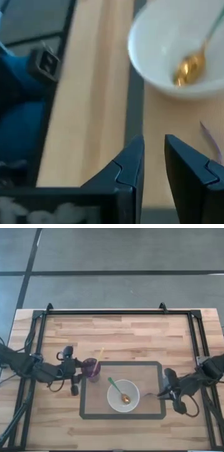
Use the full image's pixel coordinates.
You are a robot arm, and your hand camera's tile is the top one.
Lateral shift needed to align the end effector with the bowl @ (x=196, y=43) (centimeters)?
right 7.1 cm

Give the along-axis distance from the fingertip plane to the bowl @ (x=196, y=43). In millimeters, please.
209 mm

